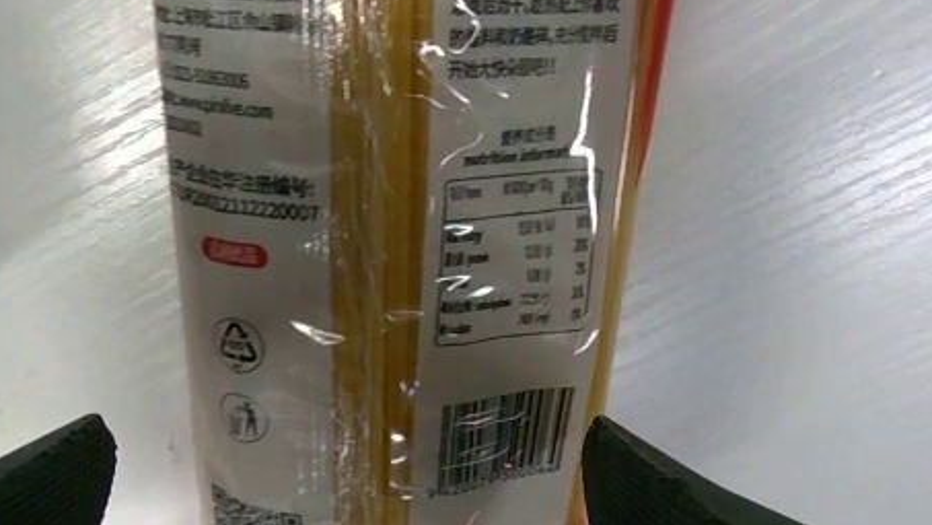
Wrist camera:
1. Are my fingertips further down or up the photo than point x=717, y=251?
In the photo, the fingertips appear further down.
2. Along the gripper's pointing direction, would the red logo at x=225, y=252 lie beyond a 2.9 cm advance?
no
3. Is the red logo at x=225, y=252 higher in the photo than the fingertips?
Yes.
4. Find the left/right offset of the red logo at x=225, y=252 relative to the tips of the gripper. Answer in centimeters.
Close to 1.8 cm left.
